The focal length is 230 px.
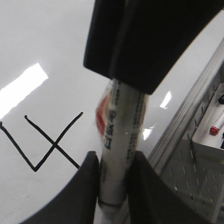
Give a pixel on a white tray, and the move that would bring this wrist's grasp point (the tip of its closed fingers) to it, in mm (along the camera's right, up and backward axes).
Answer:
[220,149], offset (195, -40, -304)

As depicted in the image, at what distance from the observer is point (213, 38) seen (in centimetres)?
39.0

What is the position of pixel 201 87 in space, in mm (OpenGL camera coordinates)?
(123, 34, -316)

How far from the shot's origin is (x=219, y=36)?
398 mm

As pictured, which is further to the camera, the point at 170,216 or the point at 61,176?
the point at 61,176

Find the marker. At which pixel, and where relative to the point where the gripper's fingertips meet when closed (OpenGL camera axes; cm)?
(117, 135), offset (0.1, 1.8, 2.1)

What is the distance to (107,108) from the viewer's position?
0.338ft

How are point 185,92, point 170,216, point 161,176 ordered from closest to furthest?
point 170,216, point 161,176, point 185,92

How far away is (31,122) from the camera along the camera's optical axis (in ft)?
0.741

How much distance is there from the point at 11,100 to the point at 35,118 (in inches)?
1.19

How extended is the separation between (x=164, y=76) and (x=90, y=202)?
5.1 centimetres

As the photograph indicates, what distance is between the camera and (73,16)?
1.015 ft

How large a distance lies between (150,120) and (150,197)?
19.8 cm

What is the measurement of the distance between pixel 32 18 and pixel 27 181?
197mm

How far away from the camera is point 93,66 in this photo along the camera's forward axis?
0.104m

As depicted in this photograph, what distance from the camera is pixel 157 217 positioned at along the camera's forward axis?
66 mm

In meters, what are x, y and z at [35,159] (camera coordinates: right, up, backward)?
(-0.069, -0.043, -0.211)

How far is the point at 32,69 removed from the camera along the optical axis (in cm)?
25.2
